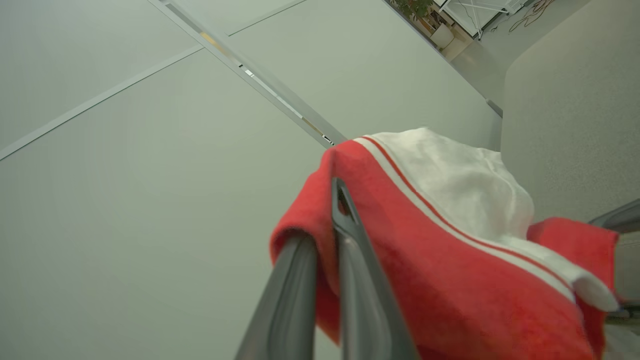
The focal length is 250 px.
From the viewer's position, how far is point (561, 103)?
24.77 inches

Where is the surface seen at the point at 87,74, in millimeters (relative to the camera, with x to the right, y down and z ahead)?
(-572, -236, 564)

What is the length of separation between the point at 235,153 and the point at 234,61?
35.0 centimetres

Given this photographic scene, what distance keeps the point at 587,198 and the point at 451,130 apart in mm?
646

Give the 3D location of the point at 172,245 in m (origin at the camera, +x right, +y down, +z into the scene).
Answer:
(-0.289, 0.145, 0.464)

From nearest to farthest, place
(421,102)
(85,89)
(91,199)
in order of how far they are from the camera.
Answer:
(91,199) → (85,89) → (421,102)

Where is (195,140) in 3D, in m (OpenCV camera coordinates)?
(-0.308, -0.076, 0.591)

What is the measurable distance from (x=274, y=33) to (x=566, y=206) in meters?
0.96

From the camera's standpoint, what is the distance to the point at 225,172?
1.901 feet

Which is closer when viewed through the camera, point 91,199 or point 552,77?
point 91,199

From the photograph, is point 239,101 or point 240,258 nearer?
point 240,258

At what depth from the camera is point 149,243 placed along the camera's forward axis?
1.473 feet

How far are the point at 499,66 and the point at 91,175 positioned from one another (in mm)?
3002

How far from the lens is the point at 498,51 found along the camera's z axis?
2498 mm

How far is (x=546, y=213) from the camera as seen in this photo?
476mm

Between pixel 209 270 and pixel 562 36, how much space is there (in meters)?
1.37

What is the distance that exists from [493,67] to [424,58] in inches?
67.50

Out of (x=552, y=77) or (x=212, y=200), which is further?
(x=552, y=77)

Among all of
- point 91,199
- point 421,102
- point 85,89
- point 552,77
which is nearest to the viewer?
point 91,199

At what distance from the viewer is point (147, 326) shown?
39.5 cm

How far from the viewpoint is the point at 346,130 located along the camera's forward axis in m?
0.80

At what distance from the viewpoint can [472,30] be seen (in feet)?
10.92

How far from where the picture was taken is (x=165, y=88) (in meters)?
0.63
